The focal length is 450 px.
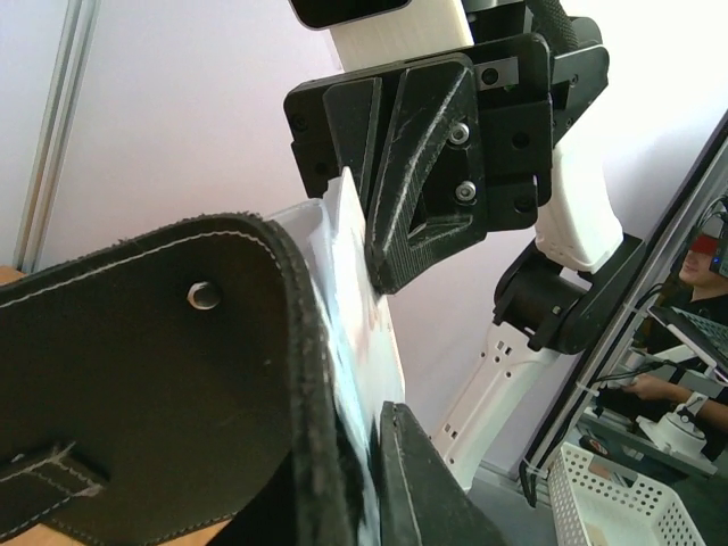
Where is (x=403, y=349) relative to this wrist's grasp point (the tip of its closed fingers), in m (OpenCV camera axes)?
(0.076, 0.110, 0.705)

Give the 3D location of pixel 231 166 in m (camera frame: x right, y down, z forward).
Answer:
(-0.221, -0.176, 0.760)

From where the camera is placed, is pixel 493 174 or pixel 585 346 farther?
pixel 585 346

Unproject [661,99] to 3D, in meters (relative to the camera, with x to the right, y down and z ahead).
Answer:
(0.453, -0.256, 0.664)

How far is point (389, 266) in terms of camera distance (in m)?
0.112

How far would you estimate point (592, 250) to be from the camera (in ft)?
1.281

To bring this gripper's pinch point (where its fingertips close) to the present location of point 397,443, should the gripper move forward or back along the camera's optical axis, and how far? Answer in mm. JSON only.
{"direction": "back", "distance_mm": 21}

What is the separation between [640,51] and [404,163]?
0.727 meters

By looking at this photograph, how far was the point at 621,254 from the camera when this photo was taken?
408mm

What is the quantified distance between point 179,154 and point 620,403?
131.8 cm

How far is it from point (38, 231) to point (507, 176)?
920 mm

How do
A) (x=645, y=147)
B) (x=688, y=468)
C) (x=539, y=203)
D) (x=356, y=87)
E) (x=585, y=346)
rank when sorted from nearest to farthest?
(x=356, y=87) → (x=539, y=203) → (x=585, y=346) → (x=645, y=147) → (x=688, y=468)

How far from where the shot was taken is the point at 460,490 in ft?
0.202

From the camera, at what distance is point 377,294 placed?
12.0cm

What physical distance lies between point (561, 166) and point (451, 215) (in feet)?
0.632

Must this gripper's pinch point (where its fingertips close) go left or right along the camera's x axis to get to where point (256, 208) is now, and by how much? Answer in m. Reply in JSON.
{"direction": "left", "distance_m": 0.181}

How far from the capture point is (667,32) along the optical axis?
2.112ft

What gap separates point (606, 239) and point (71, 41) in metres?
0.843

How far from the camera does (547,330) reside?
0.416m

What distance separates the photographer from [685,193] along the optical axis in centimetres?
68.0

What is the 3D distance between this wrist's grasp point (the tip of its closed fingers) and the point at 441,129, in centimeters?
8.8

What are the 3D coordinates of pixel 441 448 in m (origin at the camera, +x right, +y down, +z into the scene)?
(0.085, 0.188, 0.465)

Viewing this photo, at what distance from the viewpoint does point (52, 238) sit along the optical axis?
82.4 cm

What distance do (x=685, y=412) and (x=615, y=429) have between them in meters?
0.196

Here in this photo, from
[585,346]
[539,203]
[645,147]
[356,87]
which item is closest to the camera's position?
[356,87]

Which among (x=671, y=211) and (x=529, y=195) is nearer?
(x=529, y=195)

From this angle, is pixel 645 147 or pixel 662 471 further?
pixel 662 471
